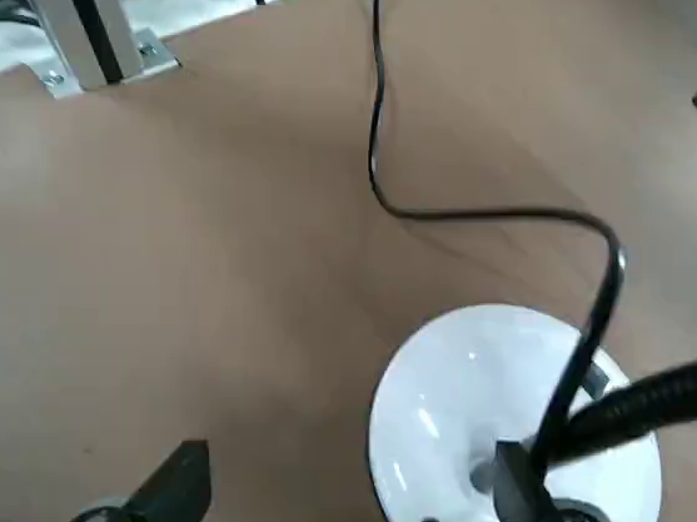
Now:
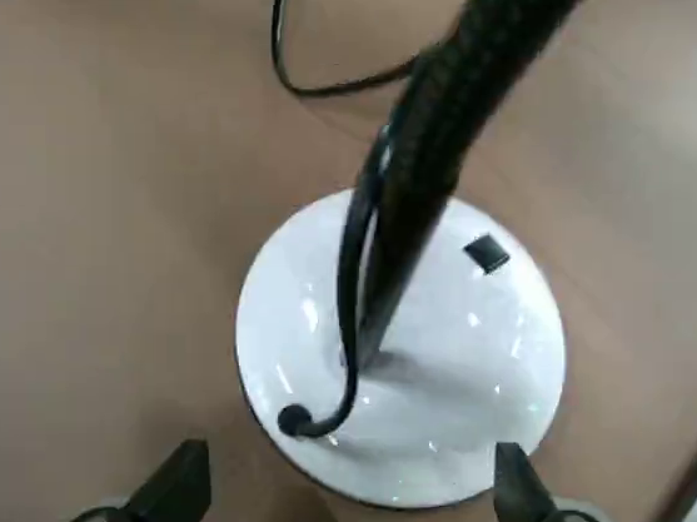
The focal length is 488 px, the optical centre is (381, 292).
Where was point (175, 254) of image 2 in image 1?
[309, 366]
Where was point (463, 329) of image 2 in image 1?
hidden
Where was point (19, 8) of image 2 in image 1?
[172, 141]
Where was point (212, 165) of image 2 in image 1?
[334, 281]
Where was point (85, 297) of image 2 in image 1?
[237, 405]
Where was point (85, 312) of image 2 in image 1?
[237, 419]
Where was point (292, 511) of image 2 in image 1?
out of view
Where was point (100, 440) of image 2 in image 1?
out of view
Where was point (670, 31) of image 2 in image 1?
out of view
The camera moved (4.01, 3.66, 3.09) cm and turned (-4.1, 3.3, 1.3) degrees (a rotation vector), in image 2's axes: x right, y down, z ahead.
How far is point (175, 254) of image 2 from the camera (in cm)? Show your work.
Match in image 1: (309, 366)
Lens distortion: small
Without the rotation = (309, 366) rotated by (4.1, -3.3, -1.3) degrees = (282, 333)
Disparity in x = 282 - 175 = 107 px
Pixels from centre = 282 - 381 = -99 px
Depth = (focal length * move right - pixels from centre * move ahead) / disparity = (488 * 4.01 - (-99) * 3.09) / 107 = (1956.88 - (-305.91)) / 107 = 2262.79 / 107 = 21.1 cm
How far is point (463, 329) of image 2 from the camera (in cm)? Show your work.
Match in image 1: hidden, so can't triangulate
Depth: about 20.8 cm
